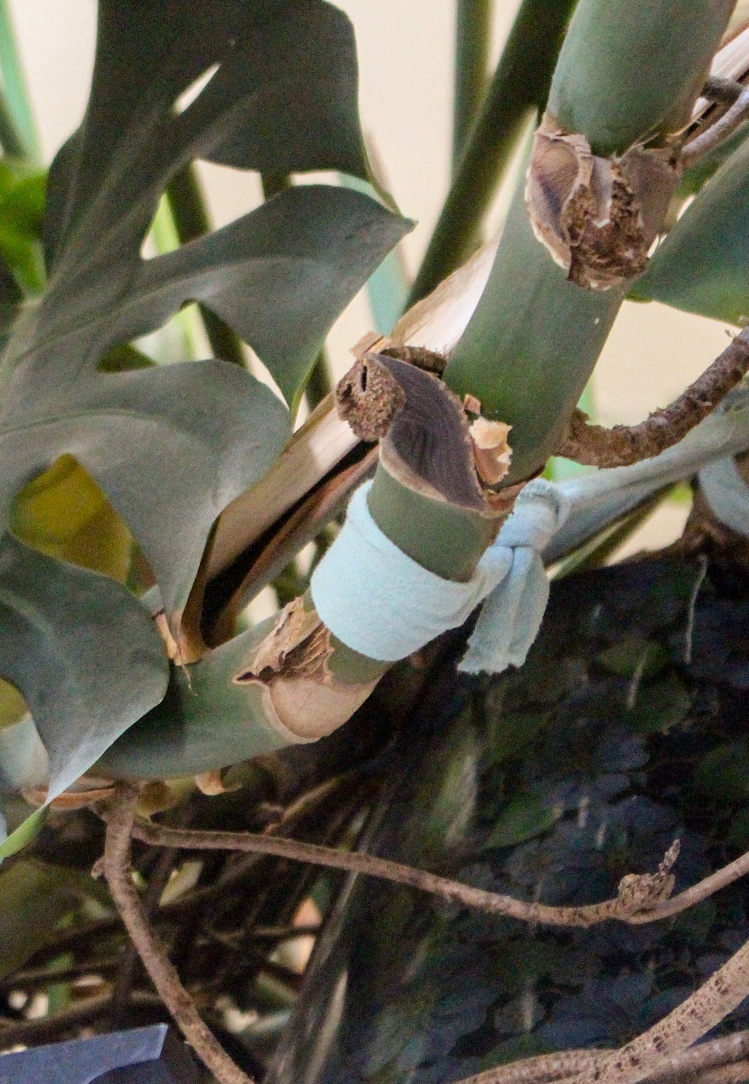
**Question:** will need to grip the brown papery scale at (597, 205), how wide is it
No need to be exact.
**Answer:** approximately 2 in

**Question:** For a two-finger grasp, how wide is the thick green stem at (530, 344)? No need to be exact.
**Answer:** approximately 2 in

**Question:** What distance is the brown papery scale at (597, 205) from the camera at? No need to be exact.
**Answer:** approximately 16 in

